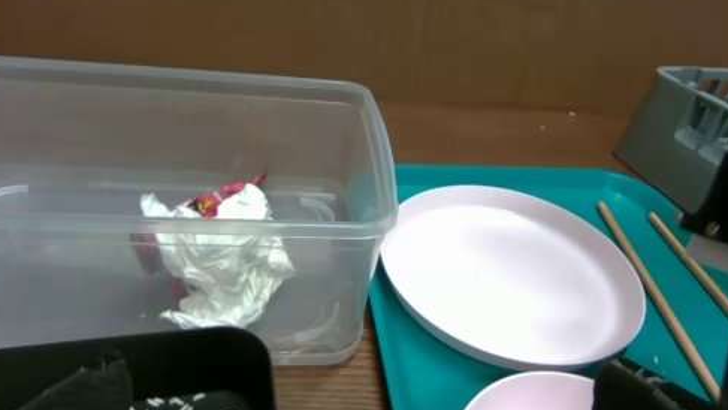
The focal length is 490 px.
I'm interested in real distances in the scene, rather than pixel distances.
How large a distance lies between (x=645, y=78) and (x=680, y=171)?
20.5cm

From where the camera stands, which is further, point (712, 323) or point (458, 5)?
point (458, 5)

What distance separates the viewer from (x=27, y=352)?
223mm

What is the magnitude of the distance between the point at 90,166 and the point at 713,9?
2.347ft

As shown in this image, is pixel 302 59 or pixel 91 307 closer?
pixel 91 307

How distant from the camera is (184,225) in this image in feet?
0.705

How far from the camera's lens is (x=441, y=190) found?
41.0 cm

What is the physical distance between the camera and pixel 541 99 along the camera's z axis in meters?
0.642

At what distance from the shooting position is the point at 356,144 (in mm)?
365

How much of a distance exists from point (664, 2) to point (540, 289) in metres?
0.452

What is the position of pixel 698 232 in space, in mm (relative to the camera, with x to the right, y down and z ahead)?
(152, 13, 219)

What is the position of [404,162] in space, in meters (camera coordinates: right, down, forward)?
(0.041, -0.043, 0.495)

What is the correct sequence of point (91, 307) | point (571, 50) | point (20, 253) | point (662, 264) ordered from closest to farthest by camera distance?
point (20, 253) → point (91, 307) → point (662, 264) → point (571, 50)

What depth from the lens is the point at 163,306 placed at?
250mm

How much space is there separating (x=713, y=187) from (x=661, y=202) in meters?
0.269

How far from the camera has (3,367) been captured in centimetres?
22.5

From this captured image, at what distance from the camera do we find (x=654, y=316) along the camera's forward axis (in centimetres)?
34.4

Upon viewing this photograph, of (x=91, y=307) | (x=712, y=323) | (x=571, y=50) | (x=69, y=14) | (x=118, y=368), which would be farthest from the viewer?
(x=571, y=50)

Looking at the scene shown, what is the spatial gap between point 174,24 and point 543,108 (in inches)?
18.64

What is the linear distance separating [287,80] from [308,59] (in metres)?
0.234

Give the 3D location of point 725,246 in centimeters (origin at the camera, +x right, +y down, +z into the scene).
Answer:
(15.5, 1.8, 20.6)

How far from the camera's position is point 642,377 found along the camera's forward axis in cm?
8.1

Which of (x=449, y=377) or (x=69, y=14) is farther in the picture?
(x=69, y=14)
